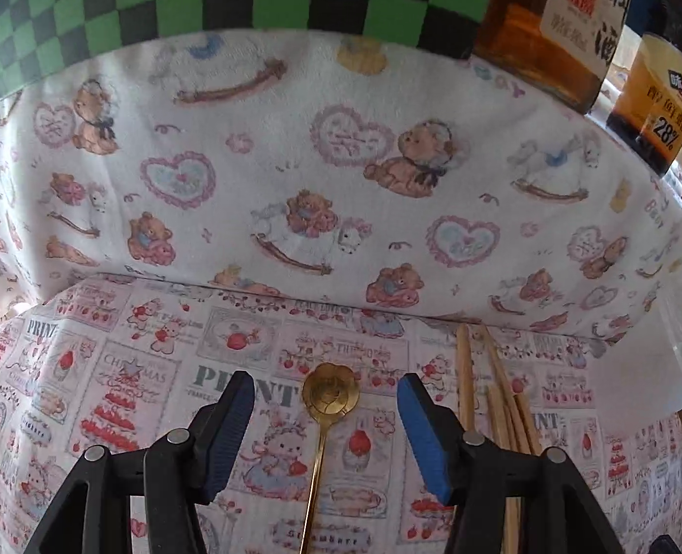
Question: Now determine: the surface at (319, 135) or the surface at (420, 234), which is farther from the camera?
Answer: surface at (420, 234)

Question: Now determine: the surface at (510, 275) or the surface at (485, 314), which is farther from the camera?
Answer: surface at (485, 314)

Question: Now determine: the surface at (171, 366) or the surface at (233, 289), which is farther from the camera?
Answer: surface at (233, 289)

